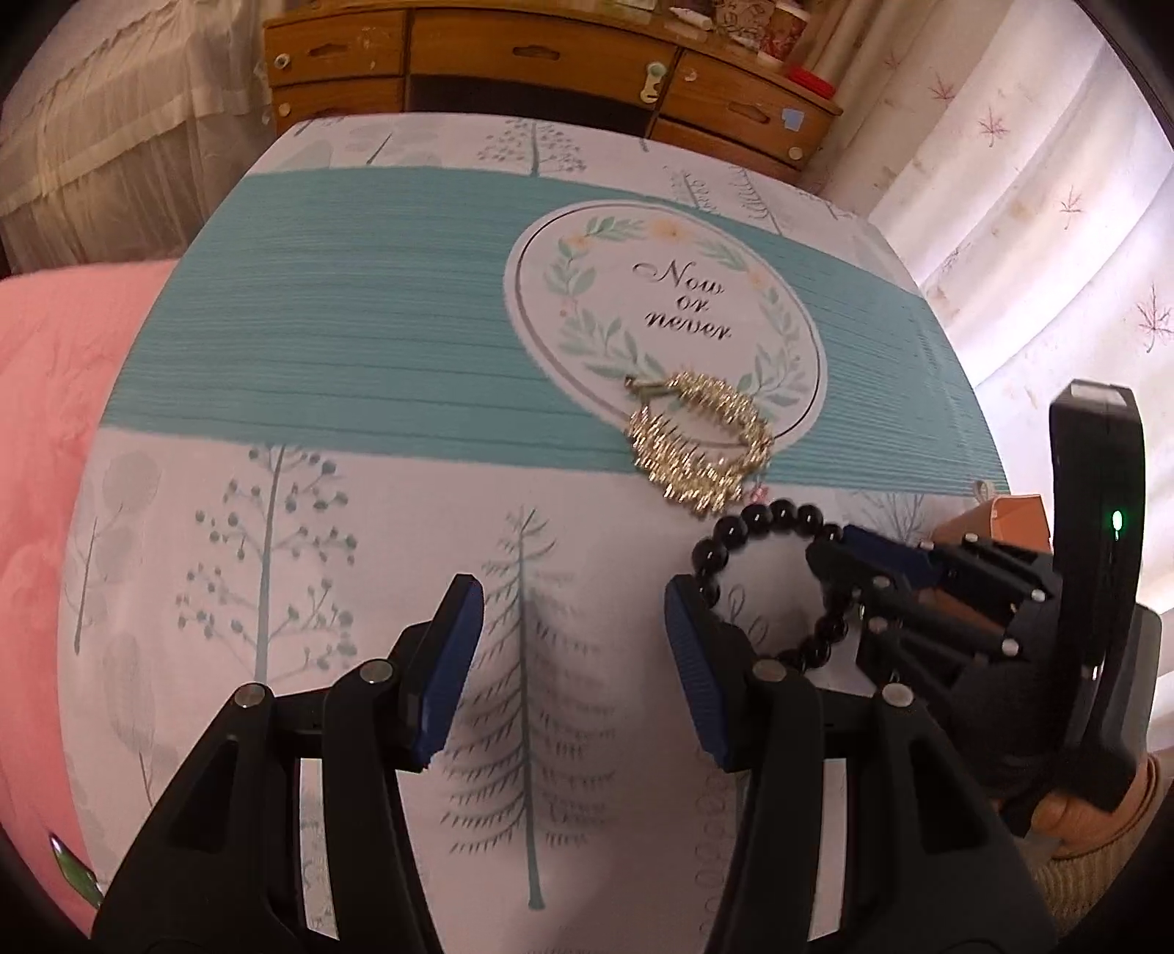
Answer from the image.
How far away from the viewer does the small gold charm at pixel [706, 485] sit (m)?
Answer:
Roughly 0.188 metres.
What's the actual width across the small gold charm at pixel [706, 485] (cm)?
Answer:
Roughly 7.0 centimetres.
